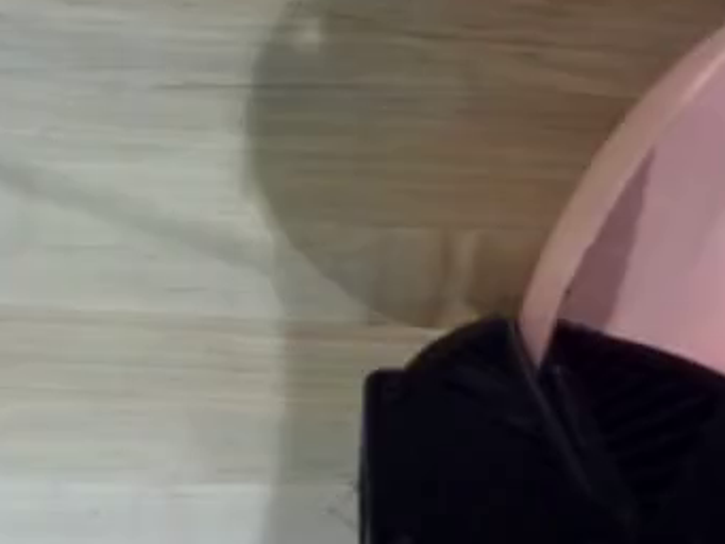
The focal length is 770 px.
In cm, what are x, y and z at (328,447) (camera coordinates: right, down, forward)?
(-1.6, 8.1, 35.6)

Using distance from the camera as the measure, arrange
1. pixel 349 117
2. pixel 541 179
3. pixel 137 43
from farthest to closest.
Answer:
pixel 541 179
pixel 349 117
pixel 137 43

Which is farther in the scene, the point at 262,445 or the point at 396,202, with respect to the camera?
the point at 262,445

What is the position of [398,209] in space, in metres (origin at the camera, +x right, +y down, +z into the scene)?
(0.014, -0.024, 0.303)

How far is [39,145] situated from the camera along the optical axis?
0.27 m

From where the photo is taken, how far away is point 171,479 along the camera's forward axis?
351 mm

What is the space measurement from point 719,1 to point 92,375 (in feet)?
0.92

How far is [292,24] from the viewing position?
0.26m

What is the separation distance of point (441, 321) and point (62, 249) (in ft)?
0.51

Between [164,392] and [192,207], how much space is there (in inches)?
3.42

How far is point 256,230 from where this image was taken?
0.30 metres

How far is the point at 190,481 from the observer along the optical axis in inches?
13.90

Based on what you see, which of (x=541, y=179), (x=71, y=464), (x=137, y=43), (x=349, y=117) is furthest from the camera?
(x=71, y=464)

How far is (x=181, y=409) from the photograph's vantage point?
333mm

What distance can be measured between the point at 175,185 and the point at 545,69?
142 millimetres

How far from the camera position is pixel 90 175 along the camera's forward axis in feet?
0.91

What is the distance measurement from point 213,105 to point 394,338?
0.409ft

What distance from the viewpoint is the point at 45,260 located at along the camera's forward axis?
11.43 inches

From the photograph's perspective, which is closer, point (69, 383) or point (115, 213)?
point (115, 213)

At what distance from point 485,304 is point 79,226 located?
0.548ft

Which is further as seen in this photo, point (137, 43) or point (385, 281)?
point (385, 281)

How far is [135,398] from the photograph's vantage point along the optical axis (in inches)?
12.85

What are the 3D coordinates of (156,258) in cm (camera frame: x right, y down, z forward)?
(-8.0, -0.5, 29.7)
